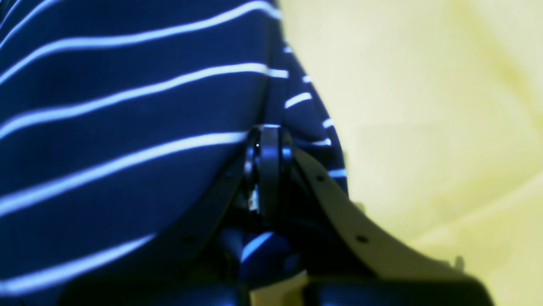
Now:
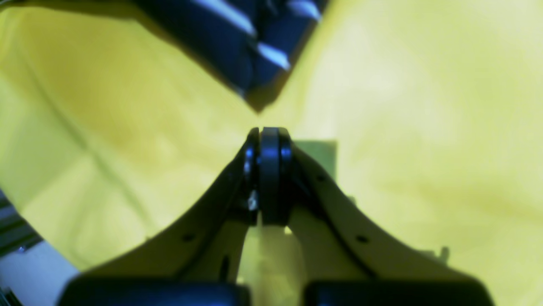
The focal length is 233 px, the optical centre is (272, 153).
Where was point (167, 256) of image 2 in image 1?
on the gripper
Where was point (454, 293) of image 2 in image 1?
on the gripper
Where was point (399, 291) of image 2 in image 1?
on the gripper
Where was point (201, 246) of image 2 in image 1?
on the gripper
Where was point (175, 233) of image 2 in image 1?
on the gripper
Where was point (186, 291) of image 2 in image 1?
on the gripper
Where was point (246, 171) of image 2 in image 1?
on the gripper
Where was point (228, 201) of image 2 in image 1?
on the gripper
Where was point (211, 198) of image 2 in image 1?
on the gripper
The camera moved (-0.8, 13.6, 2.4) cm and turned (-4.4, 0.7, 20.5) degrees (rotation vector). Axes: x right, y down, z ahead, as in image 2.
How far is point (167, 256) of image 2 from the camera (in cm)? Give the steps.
Match in image 1: it moves with the camera, so can't triangulate
Estimated depth ≈ 5.2 cm
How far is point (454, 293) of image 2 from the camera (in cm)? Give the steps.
Match in image 1: it moves with the camera, so can't triangulate
Estimated depth ≈ 3.7 cm
